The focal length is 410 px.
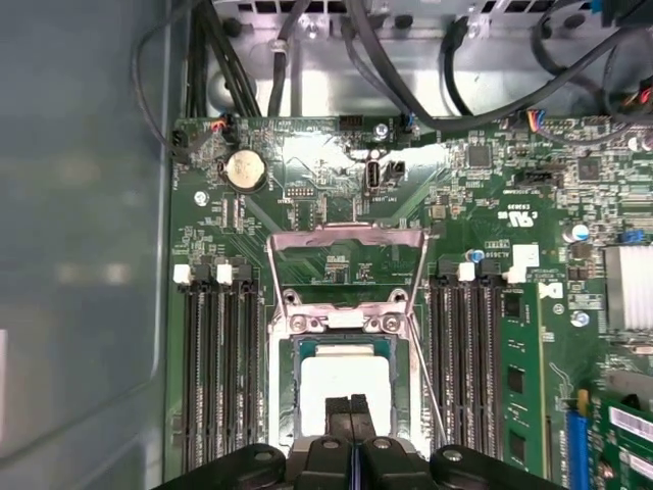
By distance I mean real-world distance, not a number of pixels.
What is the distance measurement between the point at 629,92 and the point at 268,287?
23.0cm

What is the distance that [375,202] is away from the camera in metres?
0.212

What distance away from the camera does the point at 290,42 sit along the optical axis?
9.24 inches

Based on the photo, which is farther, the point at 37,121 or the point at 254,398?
the point at 254,398

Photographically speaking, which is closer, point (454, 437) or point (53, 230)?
point (53, 230)

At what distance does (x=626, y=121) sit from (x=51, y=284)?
0.262 meters

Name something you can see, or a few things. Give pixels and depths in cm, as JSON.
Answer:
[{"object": "cpu", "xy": [342, 377], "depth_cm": 19.5}]

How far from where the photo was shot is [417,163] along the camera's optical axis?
213 millimetres

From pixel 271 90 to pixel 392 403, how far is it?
18.3 centimetres

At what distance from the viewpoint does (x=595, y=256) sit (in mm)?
208

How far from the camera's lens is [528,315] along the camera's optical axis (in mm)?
180

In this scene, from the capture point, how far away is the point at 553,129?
0.215 metres

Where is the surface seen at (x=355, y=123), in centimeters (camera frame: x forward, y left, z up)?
(21.2, -1.6, 6.6)

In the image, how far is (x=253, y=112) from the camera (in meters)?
0.227

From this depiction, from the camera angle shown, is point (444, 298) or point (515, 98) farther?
point (515, 98)

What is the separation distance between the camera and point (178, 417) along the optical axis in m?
0.201

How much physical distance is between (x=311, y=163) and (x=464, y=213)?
0.276 ft

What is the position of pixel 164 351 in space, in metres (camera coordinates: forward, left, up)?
(0.203, 0.080, -0.051)
